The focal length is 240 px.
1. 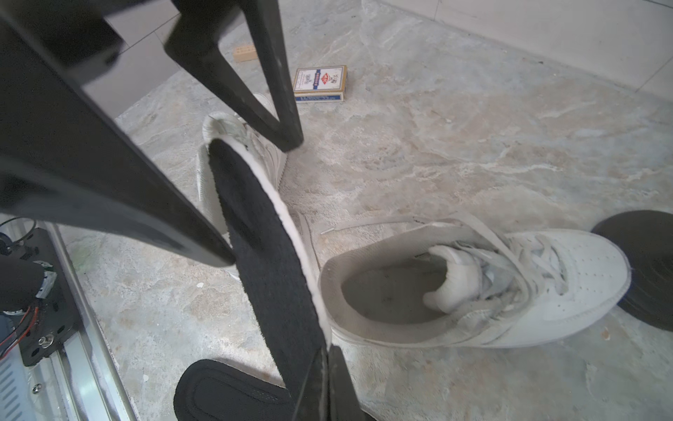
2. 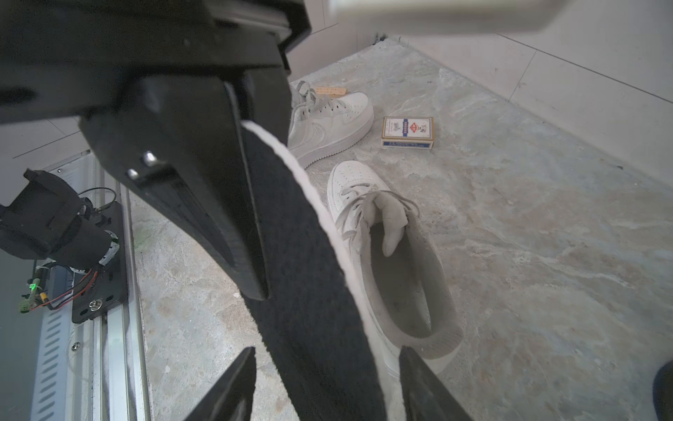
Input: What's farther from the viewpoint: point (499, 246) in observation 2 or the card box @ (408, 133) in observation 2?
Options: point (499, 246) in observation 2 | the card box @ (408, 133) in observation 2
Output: the card box @ (408, 133) in observation 2
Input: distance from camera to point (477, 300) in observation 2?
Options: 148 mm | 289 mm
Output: 289 mm
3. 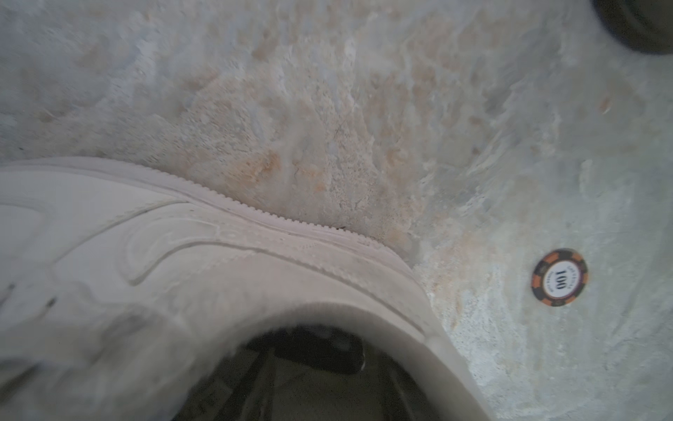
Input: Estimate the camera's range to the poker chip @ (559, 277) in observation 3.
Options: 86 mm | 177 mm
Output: 177 mm
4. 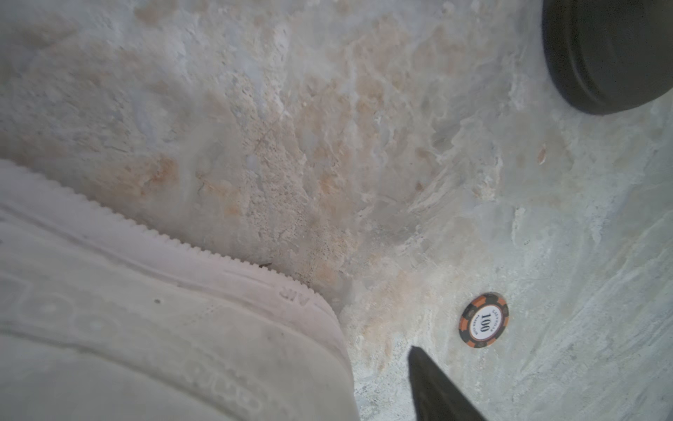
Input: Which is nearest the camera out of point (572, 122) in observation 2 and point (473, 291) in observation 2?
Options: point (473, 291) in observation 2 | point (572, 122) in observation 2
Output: point (473, 291) in observation 2
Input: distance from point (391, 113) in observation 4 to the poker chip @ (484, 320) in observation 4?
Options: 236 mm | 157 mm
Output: 157 mm
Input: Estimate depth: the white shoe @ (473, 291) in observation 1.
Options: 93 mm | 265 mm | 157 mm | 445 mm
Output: 157 mm
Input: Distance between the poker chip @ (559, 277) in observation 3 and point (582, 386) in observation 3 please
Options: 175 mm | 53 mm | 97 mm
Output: 97 mm
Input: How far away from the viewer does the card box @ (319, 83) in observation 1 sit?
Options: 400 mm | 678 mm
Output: 400 mm
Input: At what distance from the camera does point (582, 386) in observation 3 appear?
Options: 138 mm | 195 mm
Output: 195 mm
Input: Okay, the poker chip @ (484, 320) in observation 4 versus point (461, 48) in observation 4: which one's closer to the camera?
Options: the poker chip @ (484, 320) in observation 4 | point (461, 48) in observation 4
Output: point (461, 48) in observation 4
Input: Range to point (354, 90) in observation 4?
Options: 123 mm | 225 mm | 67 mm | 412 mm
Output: 123 mm
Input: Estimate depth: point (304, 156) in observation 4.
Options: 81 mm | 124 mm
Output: 124 mm
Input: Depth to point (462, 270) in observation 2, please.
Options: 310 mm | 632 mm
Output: 310 mm
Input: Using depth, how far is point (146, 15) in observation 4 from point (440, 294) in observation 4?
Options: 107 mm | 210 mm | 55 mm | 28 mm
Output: 210 mm
